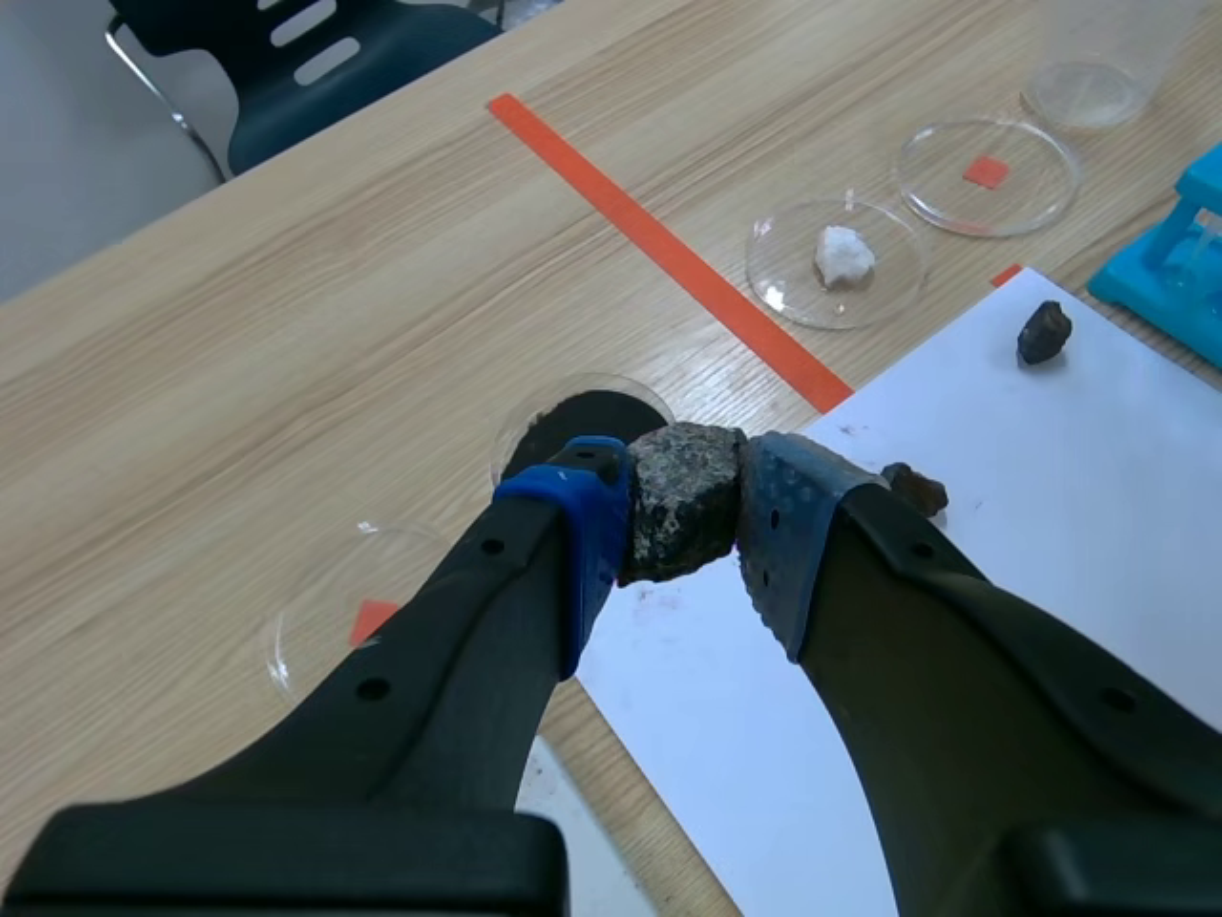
how long the grey speckled mineral is? Round it.
Answer: approximately 1 inch
How far is the black powder dish from me, looking through this camera? Round it.
Answer: approximately 14 inches
